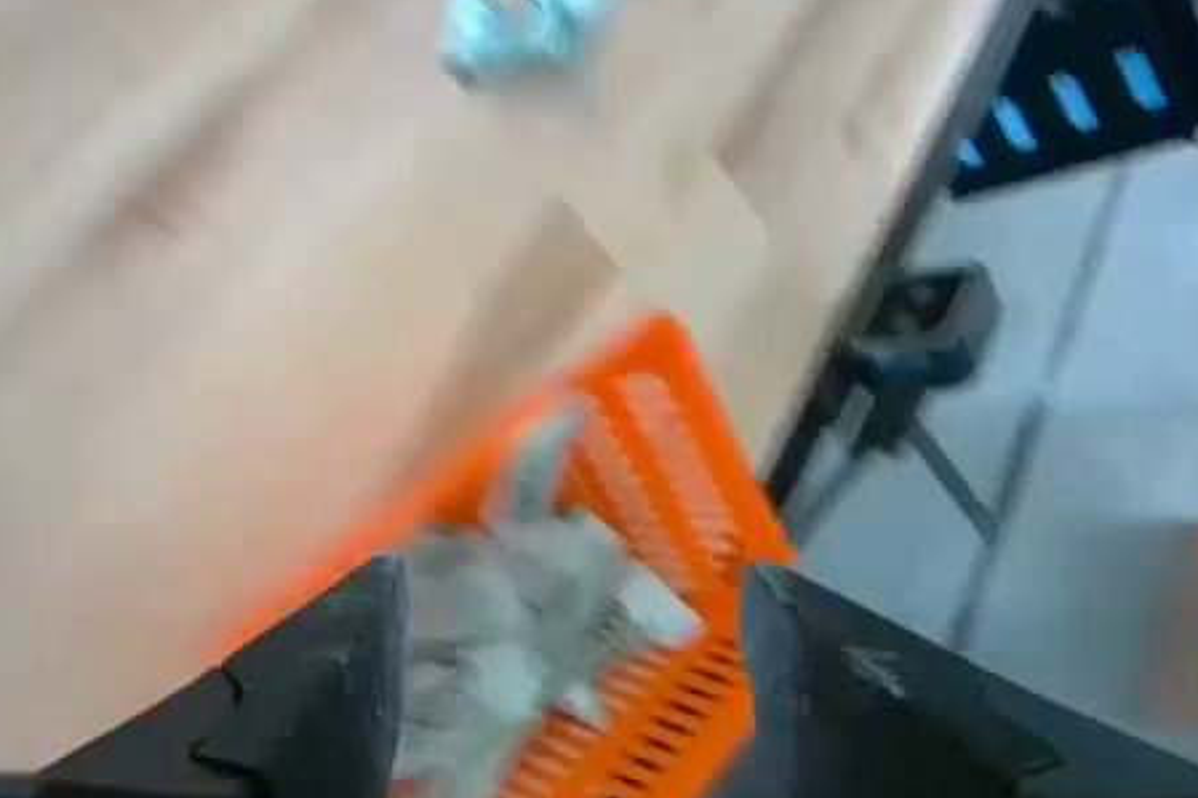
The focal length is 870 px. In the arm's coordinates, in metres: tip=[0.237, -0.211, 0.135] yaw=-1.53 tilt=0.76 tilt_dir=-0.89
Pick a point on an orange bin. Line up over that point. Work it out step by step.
Orange bin: pixel (601, 793)
Going straight down, the gripper lands at: (216, 564)
Gap right in the picture ≈ 0.095 m
Gap up in the picture ≈ -0.065 m
Picture right, in the arm's axes = (cos(yaw), sin(yaw)) = (cos(-1.53), sin(-1.53)) = (0.041, -0.999)
Picture up, in the arm's axes = (-sin(yaw), cos(yaw)) = (0.999, 0.041)
Move = gap right × picture right + gap up × picture up = 0.095 × (0.041, -0.999) + (-0.065) × (0.999, 0.041) = (-0.061, -0.098) m
Goal = tip + move = (0.237, -0.211) + (-0.061, -0.098) = (0.176, -0.309) m
Length of the move = √((-0.061)² + (-0.098)²) = 0.115 m
Lined up before moving (within 0.02 m)? 0.115 ≥ 0.02, so no
